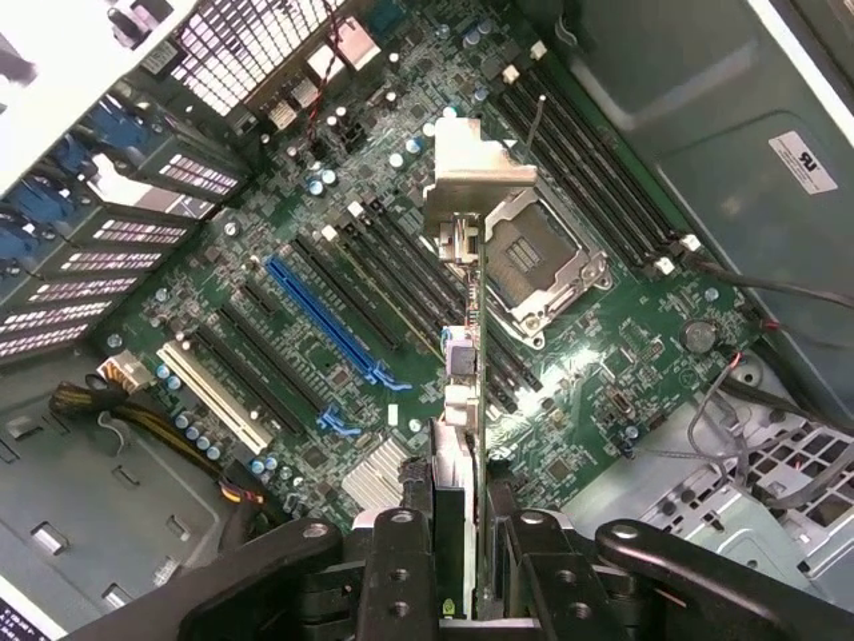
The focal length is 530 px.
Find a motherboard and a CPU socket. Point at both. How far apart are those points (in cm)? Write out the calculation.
Motherboard: at (291, 337), depth ≈ 32.4 cm
CPU socket: at (543, 261), depth ≈ 32.1 cm
Difference across the image ≈ 16.1 cm
Depth difference = 32.4 − 32.1 = 0.3 cm
Total distance = √(difference across the image² + depth difference²) = √(16.1² + 0.3²) = 16.1 cm
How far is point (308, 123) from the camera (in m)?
0.28
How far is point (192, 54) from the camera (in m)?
0.21
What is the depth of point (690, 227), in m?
0.32
